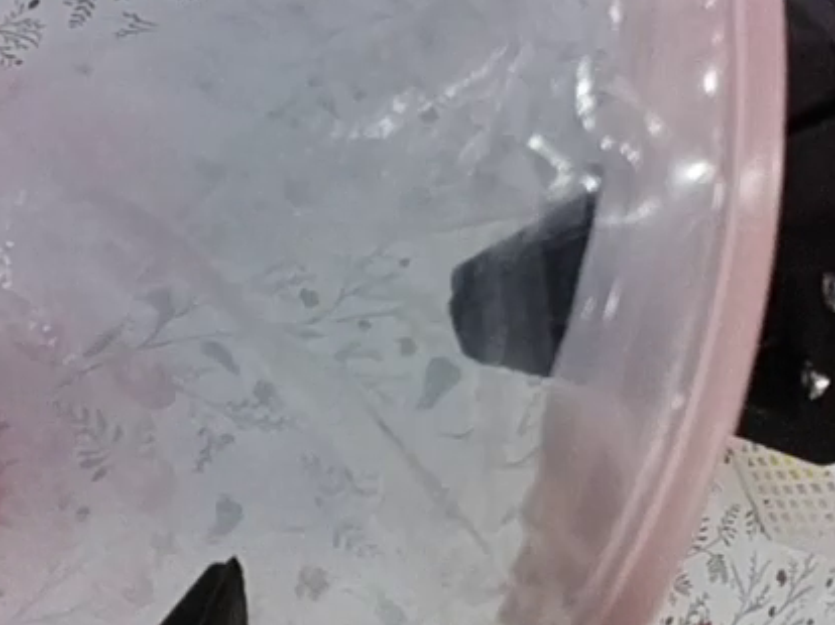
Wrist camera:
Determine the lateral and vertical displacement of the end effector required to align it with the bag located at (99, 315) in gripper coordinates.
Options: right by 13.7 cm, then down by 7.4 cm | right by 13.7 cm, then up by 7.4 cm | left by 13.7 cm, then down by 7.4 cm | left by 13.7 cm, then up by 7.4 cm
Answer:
left by 13.7 cm, then down by 7.4 cm
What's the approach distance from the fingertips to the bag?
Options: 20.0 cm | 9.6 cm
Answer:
20.0 cm
